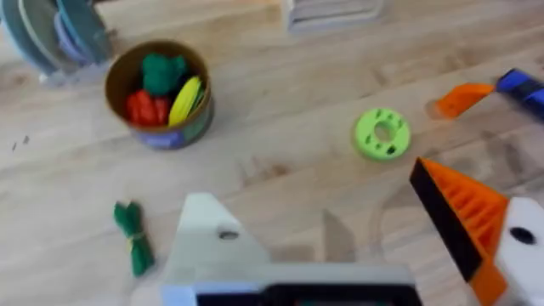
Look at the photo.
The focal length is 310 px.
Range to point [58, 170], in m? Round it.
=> about 0.47 m
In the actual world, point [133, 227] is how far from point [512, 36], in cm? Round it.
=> about 77 cm
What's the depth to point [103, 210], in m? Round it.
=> about 0.46 m
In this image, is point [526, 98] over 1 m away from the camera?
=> no
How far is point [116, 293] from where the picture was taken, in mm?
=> about 422 mm
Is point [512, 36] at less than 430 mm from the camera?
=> no
